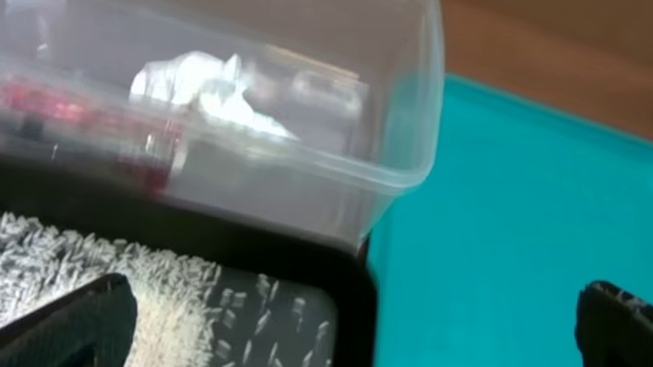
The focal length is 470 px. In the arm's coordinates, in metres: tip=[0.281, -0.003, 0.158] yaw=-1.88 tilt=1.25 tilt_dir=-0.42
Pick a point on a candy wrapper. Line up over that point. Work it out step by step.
Candy wrapper: pixel (45, 109)
Where the gripper would land: below the image
Gap right in the image: about -0.125 m
Gap up in the image: about 0.121 m
Image right, in the arm's axes = (cos(yaw), sin(yaw)) = (cos(-1.88), sin(-1.88)) = (-0.304, -0.953)
Image up, in the arm's axes = (-sin(yaw), cos(yaw)) = (0.953, -0.304)
Move = gap right * image right + gap up * image up = -0.125 * (-0.304, -0.953) + 0.121 * (0.953, -0.304) = (0.153, 0.082) m
New position = tip + move = (0.281, -0.003) + (0.153, 0.082) = (0.434, 0.079) m
Distance to move = sqrt(0.153^2 + 0.082^2) = 0.174 m
Lined up already (within 0.02 m)? 0.174 >= 0.02, so no
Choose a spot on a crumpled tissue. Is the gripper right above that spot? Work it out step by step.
Crumpled tissue: pixel (207, 86)
Where the gripper would land: below the image
Gap right in the image: about -0.060 m
Gap up in the image: about 0.175 m
Image right, in the arm's axes = (cos(yaw), sin(yaw)) = (cos(-1.88), sin(-1.88)) = (-0.304, -0.953)
Image up, in the arm's axes = (-sin(yaw), cos(yaw)) = (0.953, -0.304)
Move = gap right * image right + gap up * image up = -0.060 * (-0.304, -0.953) + 0.175 * (0.953, -0.304) = (0.185, 0.004) m
New position = tip + move = (0.281, -0.003) + (0.185, 0.004) = (0.466, 0.001) m
Distance to move = sqrt(0.185^2 + 0.004^2) = 0.185 m
Lined up (within 0.02 m)? 0.185 >= 0.02, so no
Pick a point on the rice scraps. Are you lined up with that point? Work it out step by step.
Rice scraps: pixel (30, 286)
Where the gripper would land: below the image
Gap right in the image: about -0.114 m
Gap up in the image: about 0.061 m
Image right, in the arm's axes = (cos(yaw), sin(yaw)) = (cos(-1.88), sin(-1.88)) = (-0.304, -0.953)
Image up, in the arm's axes = (-sin(yaw), cos(yaw)) = (0.953, -0.304)
Move = gap right * image right + gap up * image up = -0.114 * (-0.304, -0.953) + 0.061 * (0.953, -0.304) = (0.093, 0.090) m
New position = tip + move = (0.281, -0.003) + (0.093, 0.090) = (0.374, 0.087) m
Distance to move = sqrt(0.093^2 + 0.090^2) = 0.129 m
Lined up (within 0.02 m)? 0.129 >= 0.02, so no
